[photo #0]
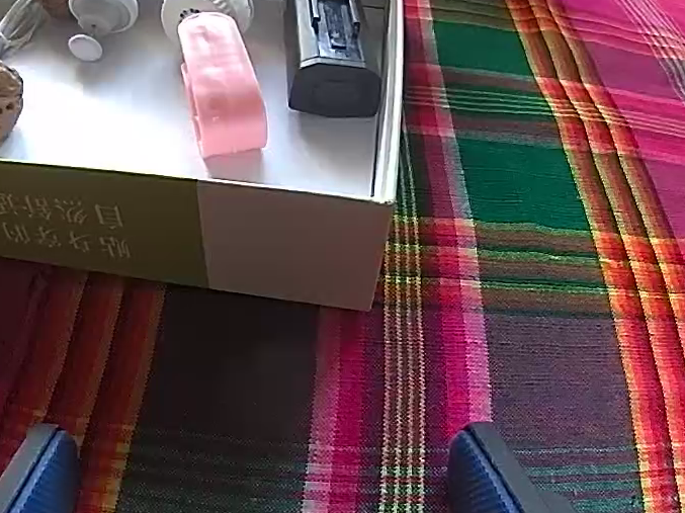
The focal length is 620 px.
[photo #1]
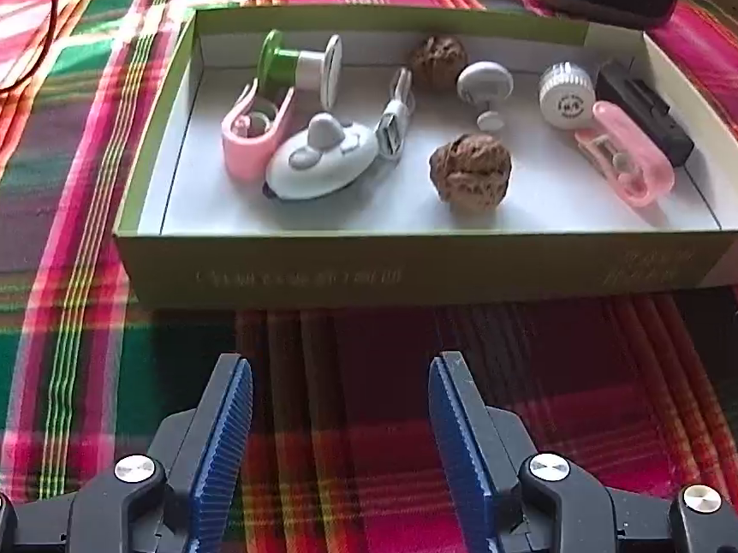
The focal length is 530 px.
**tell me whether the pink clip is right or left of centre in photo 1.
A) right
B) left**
A

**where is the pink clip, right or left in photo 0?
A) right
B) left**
B

